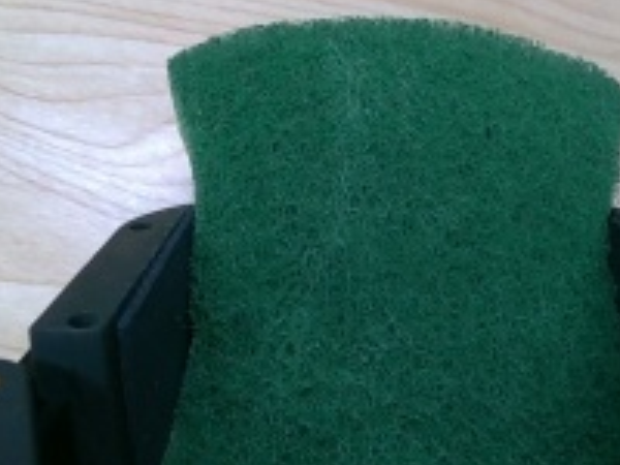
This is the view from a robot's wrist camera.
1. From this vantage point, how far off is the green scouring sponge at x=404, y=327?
0.087 m.
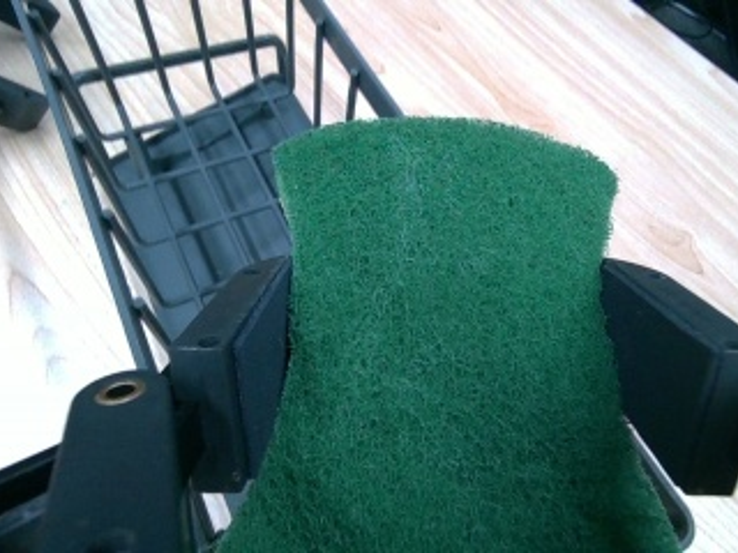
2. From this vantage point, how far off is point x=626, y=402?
0.086 m.
